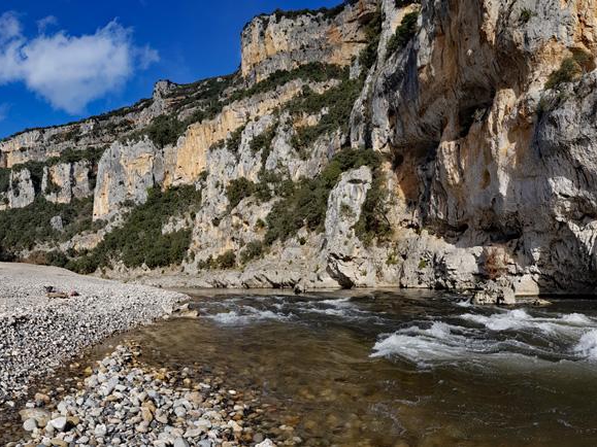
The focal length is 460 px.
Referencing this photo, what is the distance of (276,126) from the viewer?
60489mm

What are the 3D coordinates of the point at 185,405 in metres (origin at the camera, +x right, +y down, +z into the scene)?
(-1.69, 2.74, 7.08)

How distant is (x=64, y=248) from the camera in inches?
3256

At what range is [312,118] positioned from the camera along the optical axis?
58902 millimetres

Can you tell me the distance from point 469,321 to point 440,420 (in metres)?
8.74

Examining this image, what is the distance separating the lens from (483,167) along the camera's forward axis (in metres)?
26.2

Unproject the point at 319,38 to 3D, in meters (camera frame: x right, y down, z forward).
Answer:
(3.43, -29.87, 73.70)

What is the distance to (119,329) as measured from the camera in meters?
14.3

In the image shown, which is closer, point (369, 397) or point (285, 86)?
point (369, 397)

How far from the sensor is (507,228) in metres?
25.0

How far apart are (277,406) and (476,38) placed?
81.1 ft

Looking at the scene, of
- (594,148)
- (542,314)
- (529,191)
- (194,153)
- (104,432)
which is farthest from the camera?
(194,153)

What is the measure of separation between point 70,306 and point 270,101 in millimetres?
56672

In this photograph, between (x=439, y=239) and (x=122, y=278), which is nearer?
(x=439, y=239)

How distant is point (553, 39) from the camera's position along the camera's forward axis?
69.1ft

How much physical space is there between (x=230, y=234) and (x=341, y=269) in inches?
903

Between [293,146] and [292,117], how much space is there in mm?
4836

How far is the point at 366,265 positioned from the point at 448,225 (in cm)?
651

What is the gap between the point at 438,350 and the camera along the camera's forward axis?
10616mm

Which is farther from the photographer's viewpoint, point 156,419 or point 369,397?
point 369,397

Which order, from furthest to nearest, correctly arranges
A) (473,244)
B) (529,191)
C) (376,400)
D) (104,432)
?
1. (473,244)
2. (529,191)
3. (376,400)
4. (104,432)

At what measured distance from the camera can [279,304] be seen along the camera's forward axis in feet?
76.8

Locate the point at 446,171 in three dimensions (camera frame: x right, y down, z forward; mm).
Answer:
(9999, -3505, 29905)
